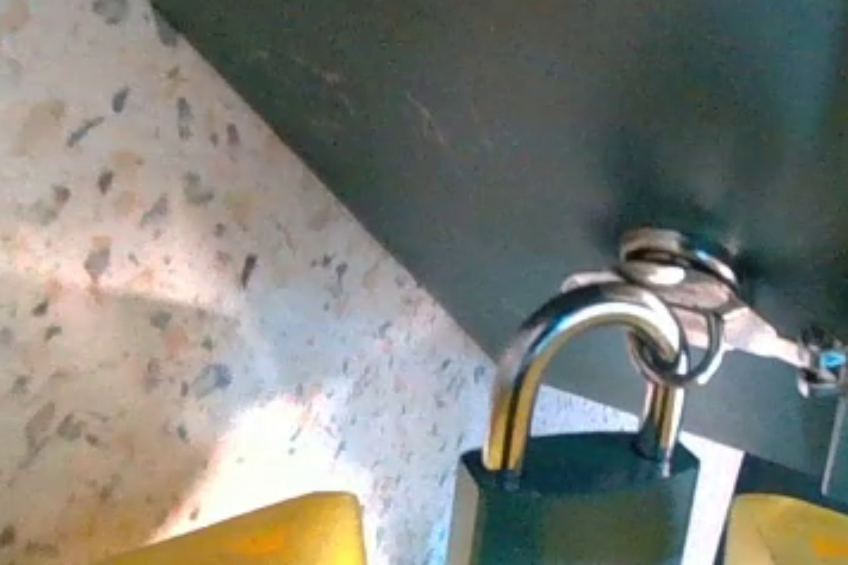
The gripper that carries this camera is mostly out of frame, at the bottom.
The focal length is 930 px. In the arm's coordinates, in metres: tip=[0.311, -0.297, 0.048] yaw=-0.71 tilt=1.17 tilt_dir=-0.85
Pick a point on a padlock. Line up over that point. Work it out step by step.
Padlock: pixel (568, 561)
Going straight down, the gripper lands at: (543, 542)
Error right in the picture ≈ -0.003 m
Error up in the picture ≈ 0.004 m
Picture right, in the arm's axes = (cos(yaw), sin(yaw)) = (cos(-0.71), sin(-0.71)) = (0.758, -0.652)
Picture up, in the arm's axes = (-sin(yaw), cos(yaw)) = (0.652, 0.758)
Move = error right × picture right + error up × picture up = -0.003 × (0.758, -0.652) + 0.004 × (0.652, 0.758) = (0.000, 0.005) m
New position = tip + move = (0.311, -0.297) + (0.000, 0.005) = (0.311, -0.292) m
Distance to move = √(0.000² + 0.005²) = 0.005 m
Lined up already (within 0.02 m)? 0.005 < 0.02, so yes
